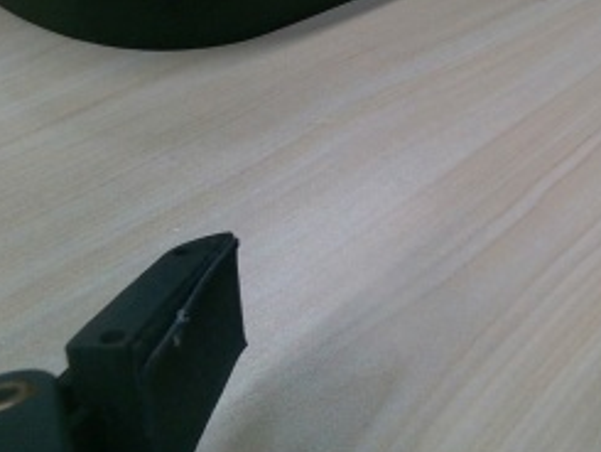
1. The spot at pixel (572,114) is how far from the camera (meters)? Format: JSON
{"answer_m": 0.190}
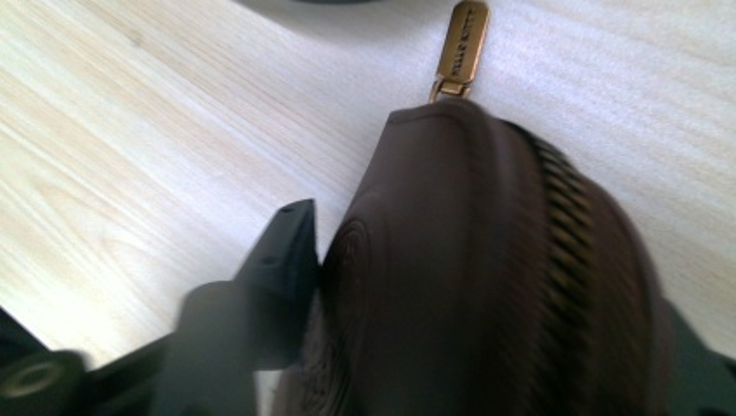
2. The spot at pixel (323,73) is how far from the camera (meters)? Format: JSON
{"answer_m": 0.116}
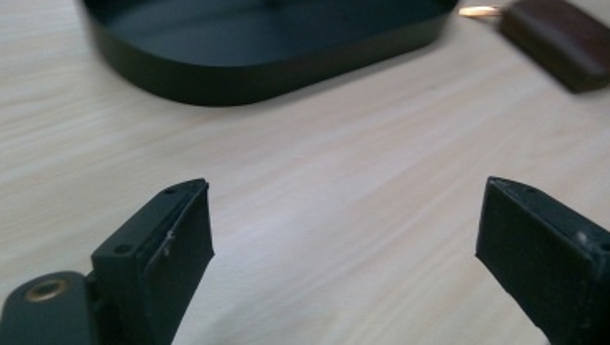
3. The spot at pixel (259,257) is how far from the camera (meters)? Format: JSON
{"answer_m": 0.163}
